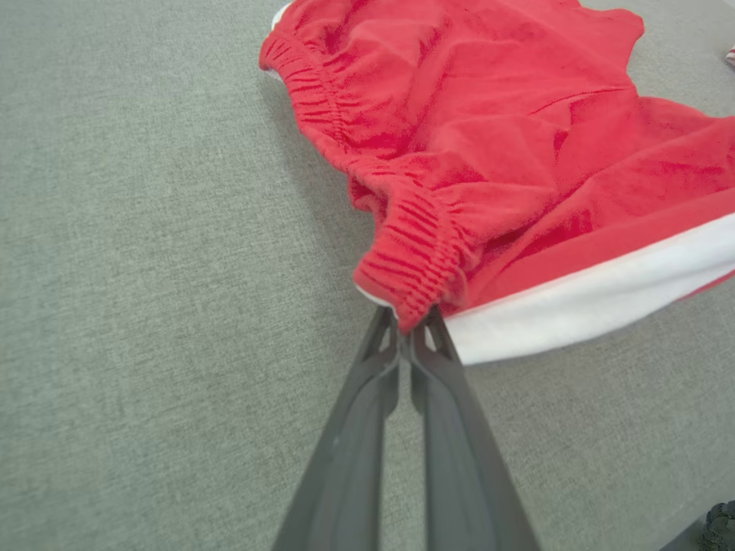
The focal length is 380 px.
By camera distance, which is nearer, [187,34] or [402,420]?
[402,420]

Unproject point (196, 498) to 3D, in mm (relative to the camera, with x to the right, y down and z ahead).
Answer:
(-55, 72, 124)

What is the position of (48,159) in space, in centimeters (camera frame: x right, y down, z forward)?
(-13.9, -5.1, 16.6)

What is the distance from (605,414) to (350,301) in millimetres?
118

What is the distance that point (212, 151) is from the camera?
6.84 inches

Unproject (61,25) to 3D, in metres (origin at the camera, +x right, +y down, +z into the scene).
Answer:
(-0.179, -0.146, 0.216)

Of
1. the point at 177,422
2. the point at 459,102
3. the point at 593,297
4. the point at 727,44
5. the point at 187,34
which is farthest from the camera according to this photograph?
the point at 727,44

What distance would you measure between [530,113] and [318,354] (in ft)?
0.543

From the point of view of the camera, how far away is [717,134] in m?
0.193

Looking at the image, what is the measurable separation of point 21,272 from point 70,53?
0.136 meters

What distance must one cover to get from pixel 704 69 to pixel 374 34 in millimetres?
294

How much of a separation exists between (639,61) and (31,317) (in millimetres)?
390

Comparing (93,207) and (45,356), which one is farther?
(93,207)

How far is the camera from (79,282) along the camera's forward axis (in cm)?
14.4

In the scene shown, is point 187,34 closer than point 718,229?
No

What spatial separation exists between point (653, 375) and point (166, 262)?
0.213m

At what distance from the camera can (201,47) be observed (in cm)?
21.0

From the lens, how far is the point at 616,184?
0.173 metres

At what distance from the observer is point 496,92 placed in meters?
0.200

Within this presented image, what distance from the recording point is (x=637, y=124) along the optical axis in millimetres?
206

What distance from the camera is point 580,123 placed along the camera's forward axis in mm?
200

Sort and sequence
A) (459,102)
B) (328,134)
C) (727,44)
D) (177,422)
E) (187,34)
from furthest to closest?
(727,44), (187,34), (459,102), (328,134), (177,422)

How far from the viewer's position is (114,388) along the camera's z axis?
0.132m
